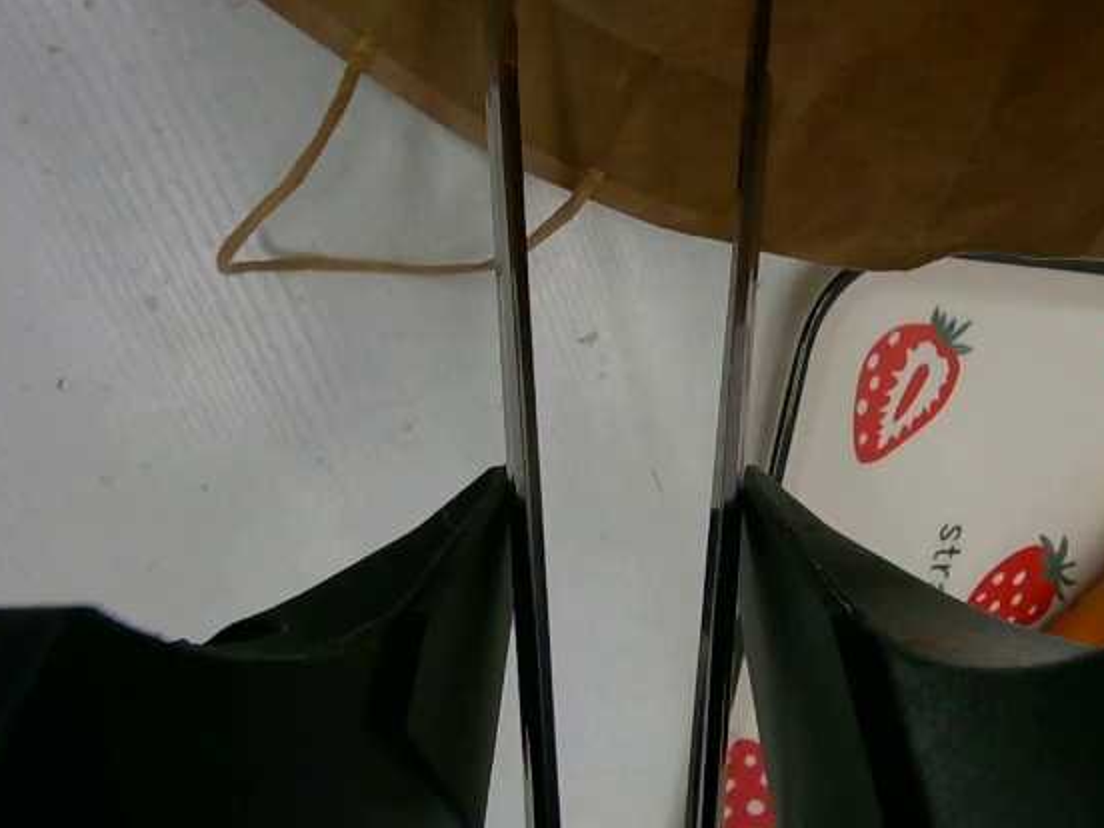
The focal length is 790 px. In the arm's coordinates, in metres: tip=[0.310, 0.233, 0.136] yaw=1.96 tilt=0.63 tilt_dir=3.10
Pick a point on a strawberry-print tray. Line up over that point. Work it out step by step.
Strawberry-print tray: pixel (991, 417)
Going straight down, the gripper lands at: (517, 305)
Offset right in the picture ≈ 0.197 m
Offset up in the picture ≈ -0.062 m
Picture right, in the arm's axes = (cos(yaw), sin(yaw)) = (cos(1.96), sin(1.96)) = (-0.379, 0.925)
Picture up, in the arm's axes = (-sin(yaw), cos(yaw)) = (-0.925, -0.379)
Move = offset right × picture right + offset up × picture up = 0.197 × (-0.379, 0.925) + (-0.062) × (-0.925, -0.379) = (-0.017, 0.206) m
Target = tip + move = (0.310, 0.233) + (-0.017, 0.206) = (0.293, 0.439) m
Distance to move = √((-0.017)² + 0.206²) = 0.207 m
Lined up to begin with (within 0.02 m)? 0.207 ≥ 0.02, so no
